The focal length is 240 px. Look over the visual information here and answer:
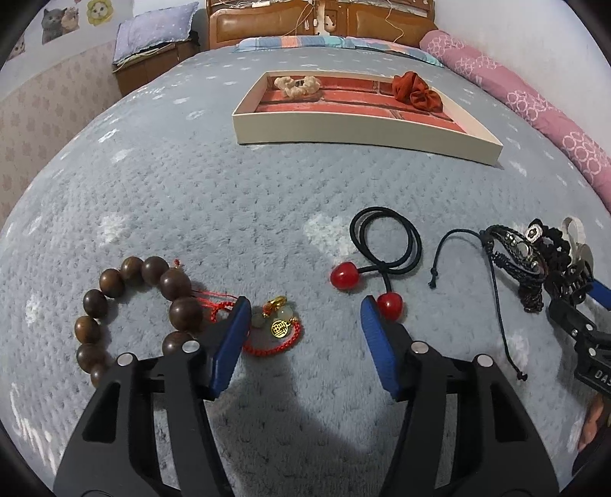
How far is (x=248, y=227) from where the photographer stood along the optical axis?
6.25 inches

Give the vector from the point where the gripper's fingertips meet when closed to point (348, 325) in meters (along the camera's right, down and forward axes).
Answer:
(0.023, 0.008, -0.012)

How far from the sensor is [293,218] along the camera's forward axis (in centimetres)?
16.4

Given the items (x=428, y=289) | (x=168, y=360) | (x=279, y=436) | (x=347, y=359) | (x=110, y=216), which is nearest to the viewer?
(x=168, y=360)

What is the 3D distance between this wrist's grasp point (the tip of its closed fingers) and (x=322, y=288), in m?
0.014

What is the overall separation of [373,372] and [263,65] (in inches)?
31.77

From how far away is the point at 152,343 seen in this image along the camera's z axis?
10.5 cm

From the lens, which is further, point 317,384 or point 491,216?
point 491,216

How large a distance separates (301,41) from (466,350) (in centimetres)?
150.1

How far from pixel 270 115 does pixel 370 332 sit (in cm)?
20.6

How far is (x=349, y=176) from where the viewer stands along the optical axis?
0.194 m

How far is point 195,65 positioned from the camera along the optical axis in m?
0.753

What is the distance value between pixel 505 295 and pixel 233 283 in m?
0.188

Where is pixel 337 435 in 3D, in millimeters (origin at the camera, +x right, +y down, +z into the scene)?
(15, 88, 82)

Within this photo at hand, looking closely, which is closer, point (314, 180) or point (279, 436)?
point (279, 436)

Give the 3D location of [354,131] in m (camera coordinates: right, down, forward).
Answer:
(0.051, -0.116, 0.221)

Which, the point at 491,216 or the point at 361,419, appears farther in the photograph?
the point at 491,216

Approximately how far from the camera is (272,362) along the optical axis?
0.348ft

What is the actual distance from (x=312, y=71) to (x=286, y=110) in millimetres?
150

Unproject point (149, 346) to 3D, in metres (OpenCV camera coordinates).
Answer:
(-0.088, 0.058, 0.103)

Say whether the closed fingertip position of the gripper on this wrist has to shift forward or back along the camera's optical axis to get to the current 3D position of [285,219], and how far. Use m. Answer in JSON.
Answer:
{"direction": "forward", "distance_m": 0.033}

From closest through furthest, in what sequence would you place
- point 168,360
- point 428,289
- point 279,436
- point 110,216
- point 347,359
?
point 168,360
point 279,436
point 347,359
point 428,289
point 110,216

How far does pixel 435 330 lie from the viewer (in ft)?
0.372

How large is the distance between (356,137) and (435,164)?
0.090 meters

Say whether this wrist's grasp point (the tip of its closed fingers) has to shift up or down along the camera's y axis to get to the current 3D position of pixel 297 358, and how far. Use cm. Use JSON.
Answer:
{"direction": "down", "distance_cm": 2.2}

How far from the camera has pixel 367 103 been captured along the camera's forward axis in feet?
1.034

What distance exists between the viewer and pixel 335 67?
0.549 meters
